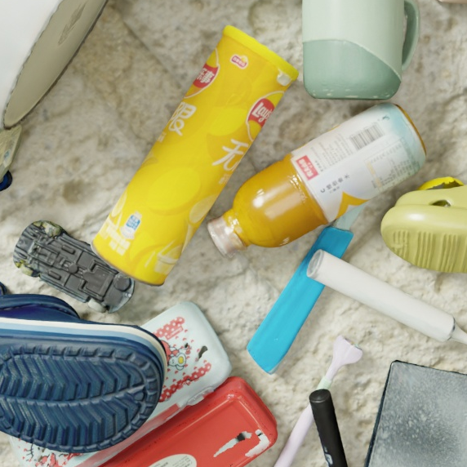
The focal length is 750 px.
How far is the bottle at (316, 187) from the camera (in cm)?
62.8
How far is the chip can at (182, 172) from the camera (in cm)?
61.7
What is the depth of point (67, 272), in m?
0.621
